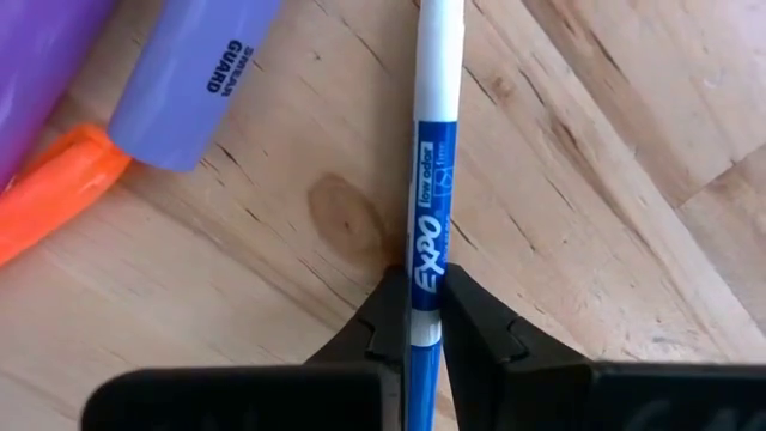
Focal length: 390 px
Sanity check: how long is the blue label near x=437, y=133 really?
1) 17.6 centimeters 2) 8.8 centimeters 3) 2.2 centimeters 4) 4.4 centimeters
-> 4) 4.4 centimeters
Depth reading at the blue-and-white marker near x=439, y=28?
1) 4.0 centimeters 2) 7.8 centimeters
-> 2) 7.8 centimeters
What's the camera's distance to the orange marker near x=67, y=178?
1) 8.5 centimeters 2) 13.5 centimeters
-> 1) 8.5 centimeters
